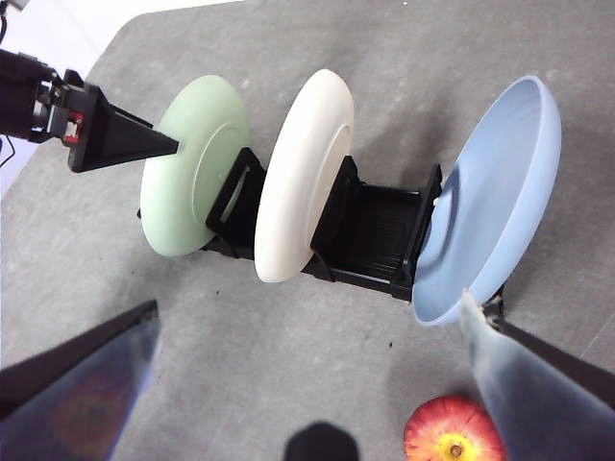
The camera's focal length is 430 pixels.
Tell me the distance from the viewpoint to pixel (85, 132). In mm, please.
314 millimetres
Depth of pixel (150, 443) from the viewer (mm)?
449 millimetres
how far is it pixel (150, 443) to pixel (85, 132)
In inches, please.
12.6 inches
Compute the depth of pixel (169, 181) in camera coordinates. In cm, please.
39.0 centimetres
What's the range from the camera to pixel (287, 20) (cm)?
72.3 centimetres
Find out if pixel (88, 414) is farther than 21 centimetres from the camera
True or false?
false
